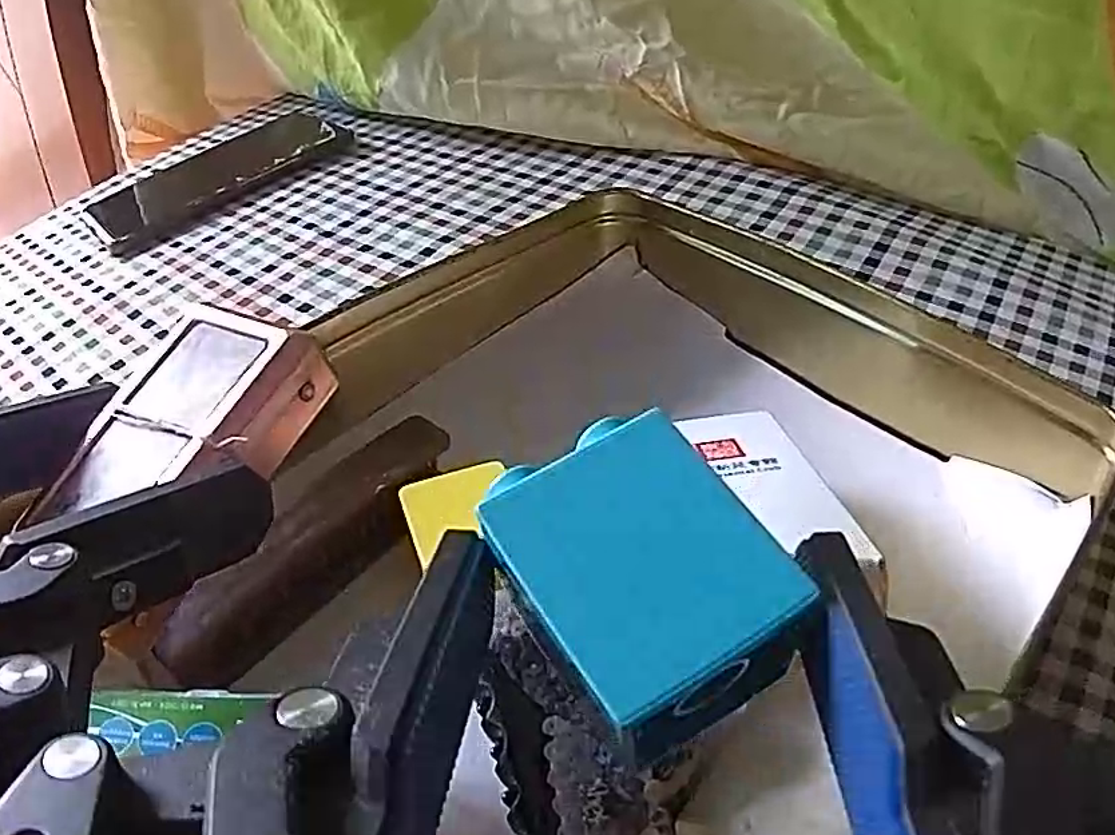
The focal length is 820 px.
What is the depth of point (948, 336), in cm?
22.4
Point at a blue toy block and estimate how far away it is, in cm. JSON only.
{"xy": [669, 604], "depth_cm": 9.9}
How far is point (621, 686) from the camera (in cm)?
9.2
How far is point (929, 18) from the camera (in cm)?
30.6
